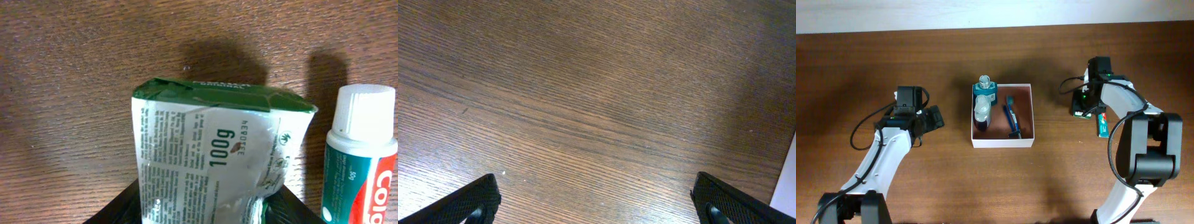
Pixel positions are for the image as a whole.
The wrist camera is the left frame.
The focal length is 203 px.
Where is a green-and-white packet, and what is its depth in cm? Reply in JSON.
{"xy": [211, 149], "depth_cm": 5.9}
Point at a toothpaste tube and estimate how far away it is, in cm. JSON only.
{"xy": [357, 162], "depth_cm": 7.3}
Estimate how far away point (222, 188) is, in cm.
6.3
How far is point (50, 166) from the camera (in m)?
0.102
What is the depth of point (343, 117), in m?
0.075
